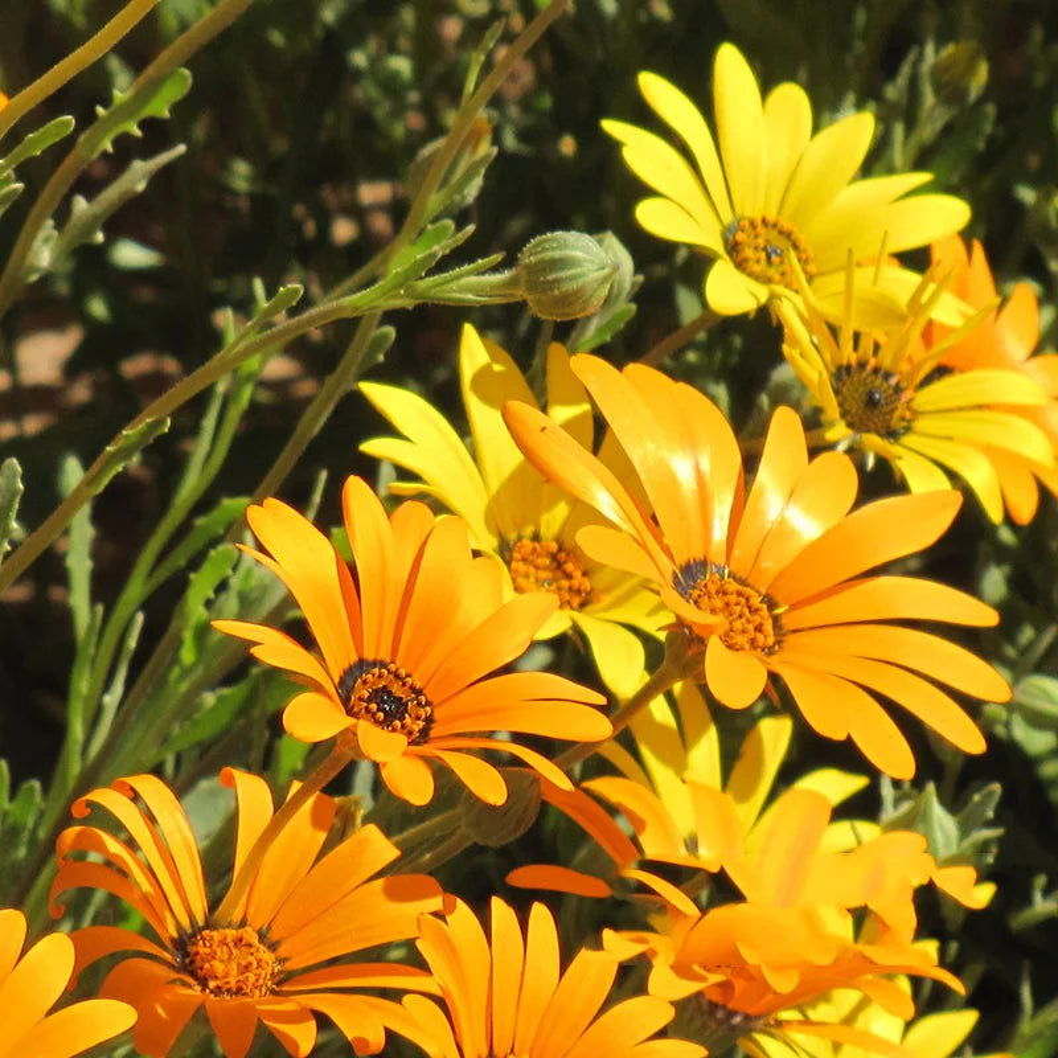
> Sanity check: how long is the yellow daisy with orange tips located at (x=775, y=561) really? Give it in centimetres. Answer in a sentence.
In real life, the yellow daisy with orange tips located at (x=775, y=561) is about 7 cm long.
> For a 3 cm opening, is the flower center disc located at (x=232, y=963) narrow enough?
yes
